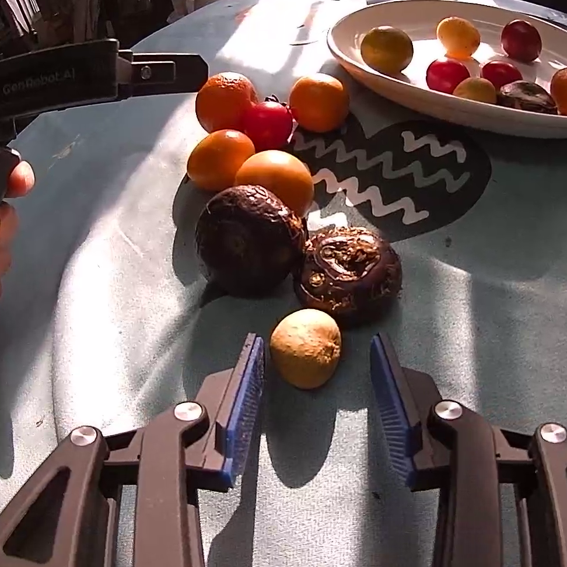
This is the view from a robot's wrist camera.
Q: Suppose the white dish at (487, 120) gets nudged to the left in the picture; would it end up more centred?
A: yes
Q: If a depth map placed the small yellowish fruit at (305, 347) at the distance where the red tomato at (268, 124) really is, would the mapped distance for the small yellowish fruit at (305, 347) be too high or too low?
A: too high
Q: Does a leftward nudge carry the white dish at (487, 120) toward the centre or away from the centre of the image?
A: toward the centre
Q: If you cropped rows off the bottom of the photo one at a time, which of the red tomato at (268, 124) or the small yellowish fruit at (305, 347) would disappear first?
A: the small yellowish fruit
